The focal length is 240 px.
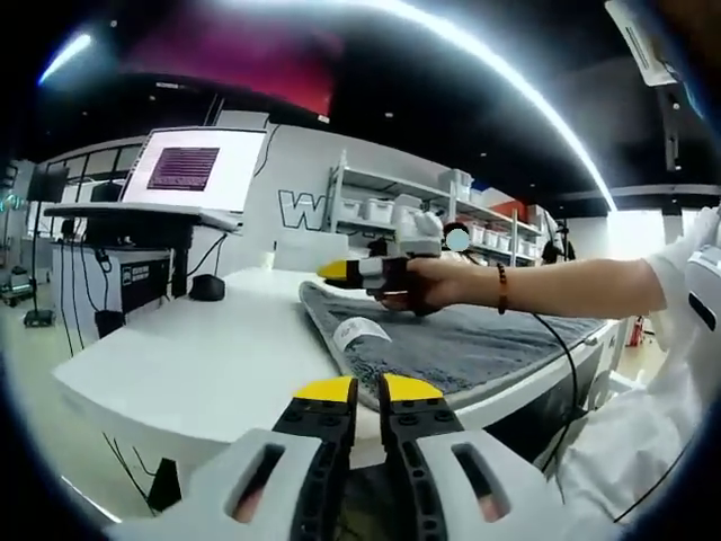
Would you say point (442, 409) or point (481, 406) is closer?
point (442, 409)

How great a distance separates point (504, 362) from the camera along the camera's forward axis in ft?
0.586

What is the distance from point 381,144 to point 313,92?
10.100 ft

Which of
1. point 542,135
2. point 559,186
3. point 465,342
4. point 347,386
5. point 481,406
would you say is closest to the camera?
point 347,386

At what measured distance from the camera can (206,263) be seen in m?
2.179

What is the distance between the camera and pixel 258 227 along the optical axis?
2.569m

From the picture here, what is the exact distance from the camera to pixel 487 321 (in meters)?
0.351

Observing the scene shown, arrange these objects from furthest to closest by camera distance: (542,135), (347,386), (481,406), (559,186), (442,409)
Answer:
(559,186), (542,135), (481,406), (347,386), (442,409)

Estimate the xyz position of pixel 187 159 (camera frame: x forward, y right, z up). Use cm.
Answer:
(37.5, -39.0, 24.4)

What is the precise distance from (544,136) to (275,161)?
360.8cm

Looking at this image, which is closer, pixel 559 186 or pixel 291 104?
pixel 291 104

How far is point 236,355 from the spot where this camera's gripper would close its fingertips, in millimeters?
106

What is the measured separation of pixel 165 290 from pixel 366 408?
266.1 centimetres

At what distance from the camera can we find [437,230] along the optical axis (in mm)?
344

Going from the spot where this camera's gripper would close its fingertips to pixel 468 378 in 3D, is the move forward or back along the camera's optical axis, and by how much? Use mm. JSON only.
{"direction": "forward", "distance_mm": 27}

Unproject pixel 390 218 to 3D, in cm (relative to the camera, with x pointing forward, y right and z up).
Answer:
(255.1, 28.2, 56.8)

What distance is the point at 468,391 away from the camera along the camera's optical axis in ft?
0.436

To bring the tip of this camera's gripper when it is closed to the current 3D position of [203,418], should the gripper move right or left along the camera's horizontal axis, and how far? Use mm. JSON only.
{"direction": "left", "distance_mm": 76}

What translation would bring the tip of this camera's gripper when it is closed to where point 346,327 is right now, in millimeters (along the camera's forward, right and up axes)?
(67, -12, 4)

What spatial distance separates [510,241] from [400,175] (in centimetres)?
215.1

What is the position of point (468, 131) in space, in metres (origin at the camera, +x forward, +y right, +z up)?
(2.553, 1.372, 1.838)

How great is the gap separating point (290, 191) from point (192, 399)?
9.617 ft

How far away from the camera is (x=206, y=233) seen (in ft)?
7.114

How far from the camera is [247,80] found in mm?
347

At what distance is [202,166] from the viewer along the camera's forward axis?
0.387 m

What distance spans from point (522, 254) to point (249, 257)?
423.6 cm
